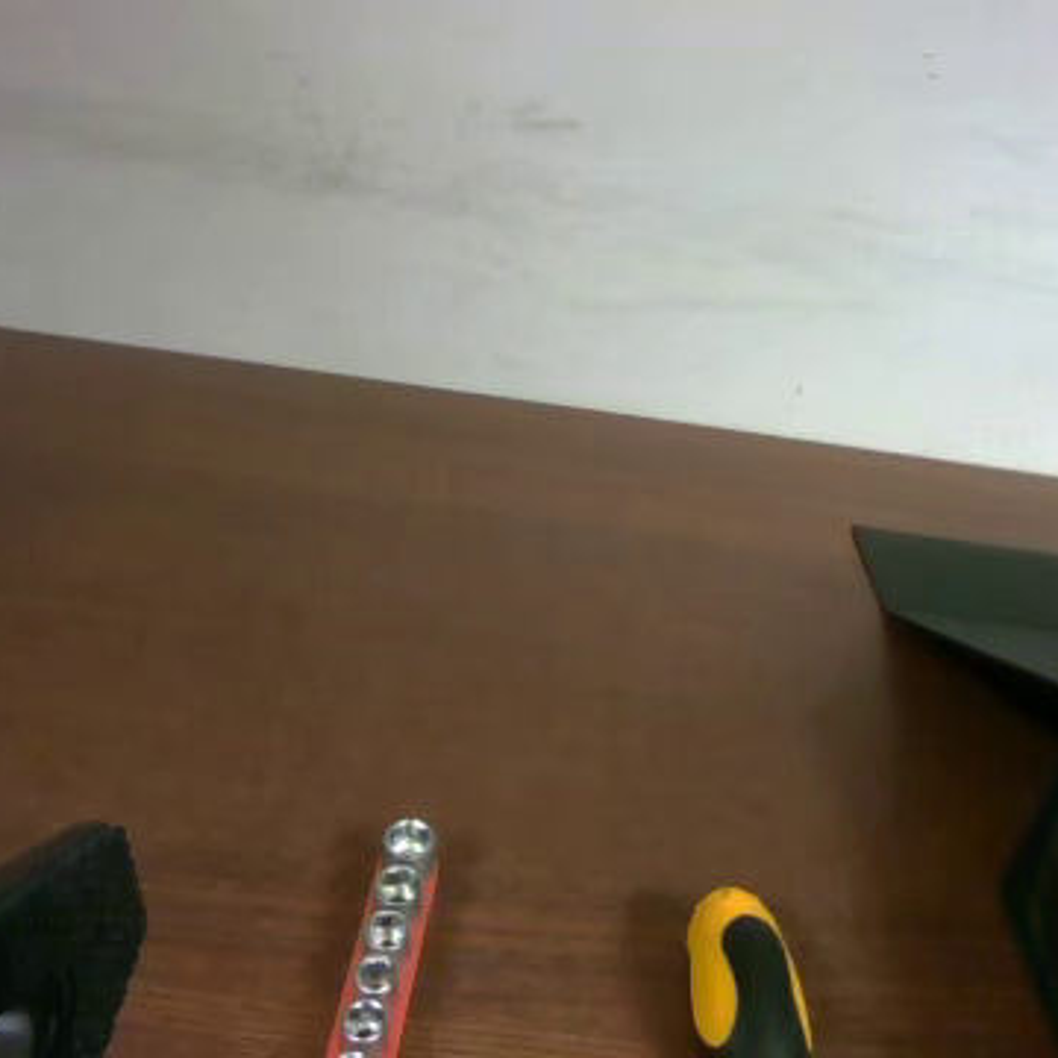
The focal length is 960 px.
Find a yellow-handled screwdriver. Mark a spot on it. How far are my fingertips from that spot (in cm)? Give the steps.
Where the fingertips would meet: pixel (588, 869), depth ≈ 9.5 cm
Yellow-handled screwdriver: pixel (747, 985), depth ≈ 24.3 cm
Ahead = object depth - fingertip depth = 24.3 - 9.5 = 14.8 cm
Right of the fingertips ≈ 3.9 cm
Down from the fingertips ≈ 8.2 cm
Straight-line distance = √(ahead² + right² + down²) = √(14.8² + 3.9² + 8.2²) = 17.4 cm
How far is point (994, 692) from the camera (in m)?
0.425
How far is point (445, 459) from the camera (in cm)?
53.6
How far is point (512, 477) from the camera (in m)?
0.531
